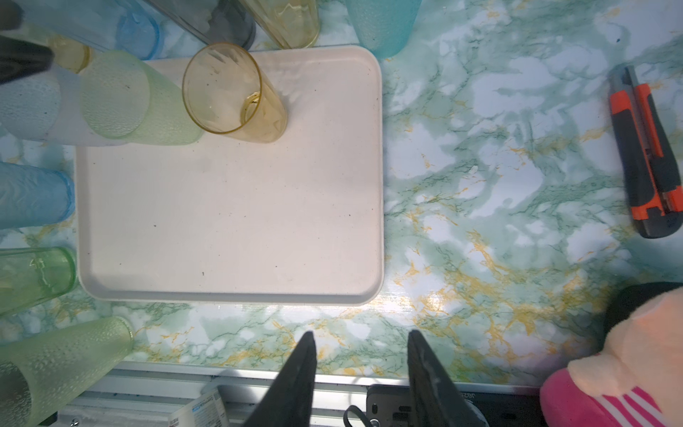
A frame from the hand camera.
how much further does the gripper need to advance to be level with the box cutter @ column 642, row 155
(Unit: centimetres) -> 16.8cm or so.
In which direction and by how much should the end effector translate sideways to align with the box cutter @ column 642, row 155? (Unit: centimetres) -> 28.3cm right to line up with the box cutter @ column 642, row 155.
